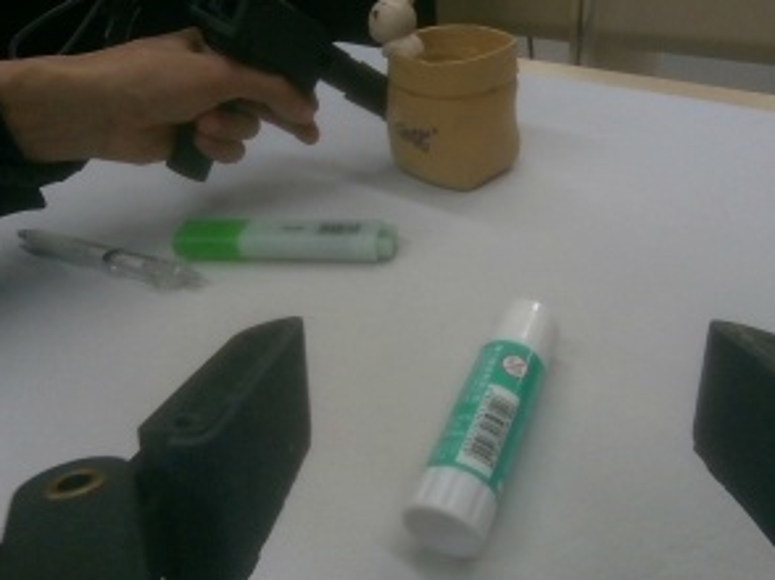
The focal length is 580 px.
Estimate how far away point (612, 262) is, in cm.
28.4
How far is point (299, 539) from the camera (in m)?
0.18
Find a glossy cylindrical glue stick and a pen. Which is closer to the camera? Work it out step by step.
Glossy cylindrical glue stick: at (452, 507), depth ~ 15.9 cm
Pen: at (164, 272), depth ~ 30.0 cm
Depths: 15.9 < 30.0
Answer: glossy cylindrical glue stick
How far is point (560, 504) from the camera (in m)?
0.18
